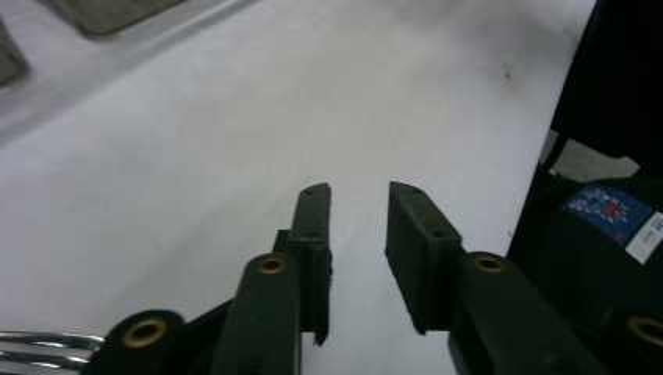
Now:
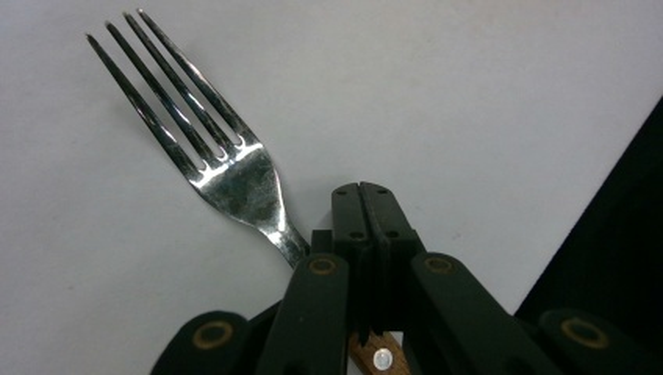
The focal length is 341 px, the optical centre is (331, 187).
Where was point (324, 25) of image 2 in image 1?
[192, 256]
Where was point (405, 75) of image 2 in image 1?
hidden
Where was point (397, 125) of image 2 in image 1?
hidden
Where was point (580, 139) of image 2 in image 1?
hidden
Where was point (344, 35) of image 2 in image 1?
[211, 262]
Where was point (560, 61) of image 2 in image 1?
hidden
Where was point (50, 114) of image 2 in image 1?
out of view
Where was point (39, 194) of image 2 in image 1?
out of view
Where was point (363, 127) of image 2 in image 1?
hidden
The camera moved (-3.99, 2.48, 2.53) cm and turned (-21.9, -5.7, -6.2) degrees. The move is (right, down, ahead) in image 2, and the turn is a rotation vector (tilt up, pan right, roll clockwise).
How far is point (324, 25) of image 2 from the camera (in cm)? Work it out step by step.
Same point in image 1: (192, 256)
Lens distortion: small
Without the rotation = (192, 256) rotated by (21.9, 5.7, 6.2) degrees = (231, 111)
Disparity in x = 231 - 324 = -93 px
Pixels from centre = 231 - 331 = -100 px
Depth = (focal length × move right - pixels from centre × move ahead) / disparity = (341 × (-3.99) - (-100) × 2.53) / (-93) = (-1360.59 - (-253)) / (-93) = -1107.59 / (-93) = 11.9 cm
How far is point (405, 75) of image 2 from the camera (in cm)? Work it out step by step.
Same point in image 1: hidden, so can't triangulate
Depth ≈ 12.3 cm
